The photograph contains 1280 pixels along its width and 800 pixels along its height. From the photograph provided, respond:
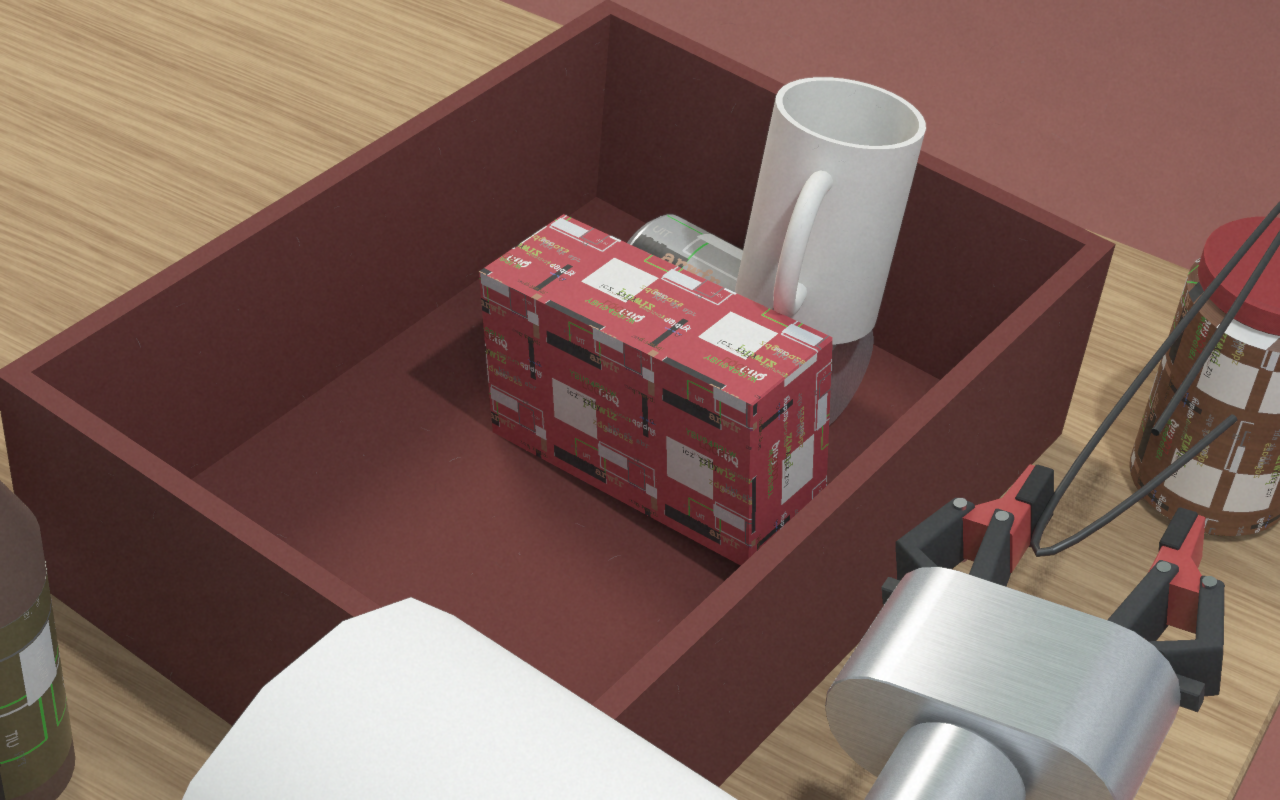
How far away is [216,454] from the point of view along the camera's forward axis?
1.003m

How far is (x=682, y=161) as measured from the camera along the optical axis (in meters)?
1.126

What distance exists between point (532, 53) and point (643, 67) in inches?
2.64

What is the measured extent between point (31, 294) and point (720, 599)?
0.460 metres

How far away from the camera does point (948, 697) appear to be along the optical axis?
638 millimetres

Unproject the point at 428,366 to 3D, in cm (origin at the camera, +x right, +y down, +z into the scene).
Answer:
(-10.5, -1.7, 106.7)

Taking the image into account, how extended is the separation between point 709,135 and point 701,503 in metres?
0.236

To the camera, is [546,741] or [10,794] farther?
[10,794]

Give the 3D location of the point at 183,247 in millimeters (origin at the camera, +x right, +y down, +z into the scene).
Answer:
(-240, -80, 1127)

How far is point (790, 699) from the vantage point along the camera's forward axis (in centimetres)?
91.4

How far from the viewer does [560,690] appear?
1.485 ft

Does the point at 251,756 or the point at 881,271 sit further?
the point at 881,271

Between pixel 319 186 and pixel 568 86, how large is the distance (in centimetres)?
18.0

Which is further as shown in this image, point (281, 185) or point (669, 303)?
point (281, 185)

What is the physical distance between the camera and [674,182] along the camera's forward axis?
3.734ft

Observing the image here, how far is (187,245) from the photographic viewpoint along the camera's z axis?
112.8cm

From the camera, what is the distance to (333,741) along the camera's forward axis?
41.7cm
